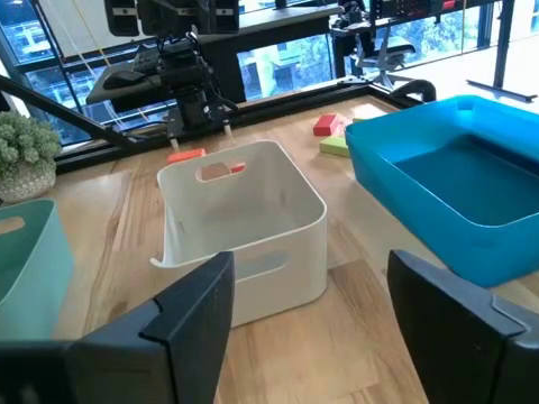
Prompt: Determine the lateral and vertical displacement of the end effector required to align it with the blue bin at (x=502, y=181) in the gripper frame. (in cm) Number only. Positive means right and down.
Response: [+24.5, +6.6]

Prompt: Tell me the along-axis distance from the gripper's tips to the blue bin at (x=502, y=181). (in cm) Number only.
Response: 30.3

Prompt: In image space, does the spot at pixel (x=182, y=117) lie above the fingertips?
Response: yes

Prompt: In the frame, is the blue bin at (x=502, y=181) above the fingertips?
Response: yes

